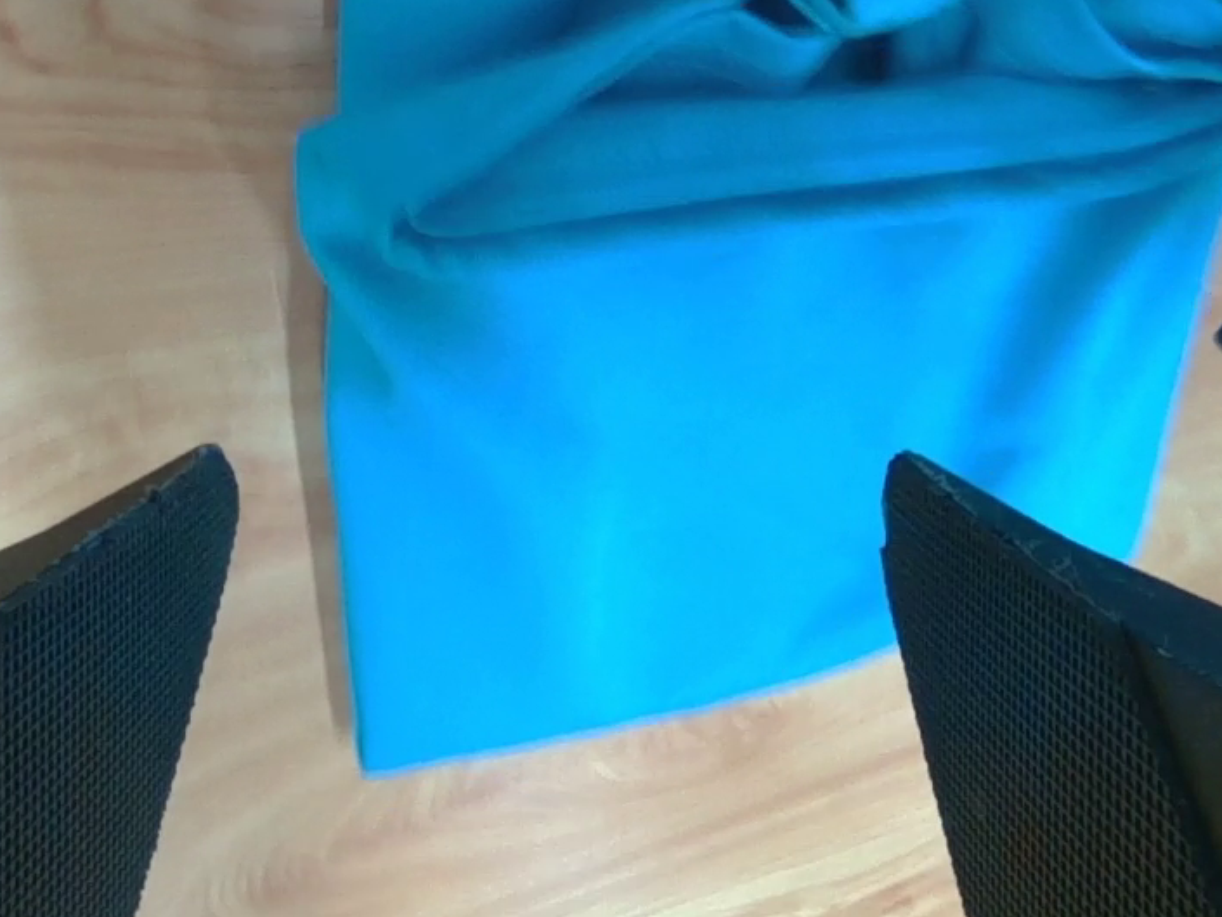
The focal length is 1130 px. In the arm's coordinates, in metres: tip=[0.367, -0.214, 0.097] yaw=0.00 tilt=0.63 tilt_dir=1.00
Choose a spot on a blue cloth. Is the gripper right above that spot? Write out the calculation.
Blue cloth: pixel (812, 77)
Going straight down, the gripper lands at: (413, 302)
Error right in the picture ≈ 0.077 m
Error up in the picture ≈ 0.041 m
Picture right, in the arm's axes = (cos(yaw), sin(yaw)) = (cos(0.00), sin(0.00)) = (1.000, 0.000)
Picture up, in the arm's axes = (-sin(yaw), cos(yaw)) = (0.000, 1.000)
Move = error right × picture right + error up × picture up = 0.077 × (1.000, 0.000) + 0.041 × (0.000, 1.000) = (0.077, 0.041) m
Goal = tip + move = (0.367, -0.214) + (0.077, 0.041) = (0.444, -0.173) m
Distance to move = √(0.077² + 0.041²) = 0.087 m
Lined up (within 0.02 m)? 0.087 ≥ 0.02, so no
